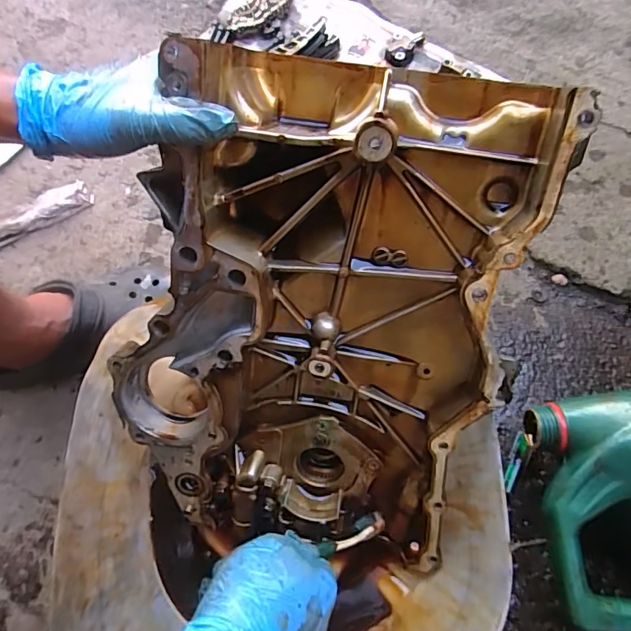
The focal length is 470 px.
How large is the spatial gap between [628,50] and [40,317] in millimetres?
824

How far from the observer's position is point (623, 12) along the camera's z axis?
63.8cm

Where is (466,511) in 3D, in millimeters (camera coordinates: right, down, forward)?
(124, 158, 392)

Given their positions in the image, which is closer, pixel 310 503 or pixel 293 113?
pixel 293 113

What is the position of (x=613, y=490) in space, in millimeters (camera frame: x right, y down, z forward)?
(243, 141, 388)

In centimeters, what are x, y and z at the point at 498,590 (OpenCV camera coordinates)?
(12.1, 18.0, 32.2)

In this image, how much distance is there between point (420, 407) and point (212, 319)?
0.179 meters

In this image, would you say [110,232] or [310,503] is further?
[110,232]

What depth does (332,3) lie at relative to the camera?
27.69 inches

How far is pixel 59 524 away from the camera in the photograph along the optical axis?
0.333 m

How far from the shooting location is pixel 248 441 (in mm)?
412

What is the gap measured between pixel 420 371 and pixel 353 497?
0.142 meters

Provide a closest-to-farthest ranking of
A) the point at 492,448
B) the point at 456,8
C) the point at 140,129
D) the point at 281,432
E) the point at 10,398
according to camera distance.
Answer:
1. the point at 140,129
2. the point at 492,448
3. the point at 281,432
4. the point at 10,398
5. the point at 456,8

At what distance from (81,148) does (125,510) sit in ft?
1.037

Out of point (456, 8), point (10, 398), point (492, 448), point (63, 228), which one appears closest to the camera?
point (492, 448)

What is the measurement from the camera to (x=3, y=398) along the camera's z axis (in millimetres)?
528

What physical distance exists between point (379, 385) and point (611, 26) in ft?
2.165

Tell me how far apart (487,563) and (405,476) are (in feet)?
0.289

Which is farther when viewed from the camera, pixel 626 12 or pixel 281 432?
pixel 626 12

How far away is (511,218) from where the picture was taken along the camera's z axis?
296 mm

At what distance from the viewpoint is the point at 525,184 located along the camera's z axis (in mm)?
285

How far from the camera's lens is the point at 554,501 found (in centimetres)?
40.6

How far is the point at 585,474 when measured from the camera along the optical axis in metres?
0.400
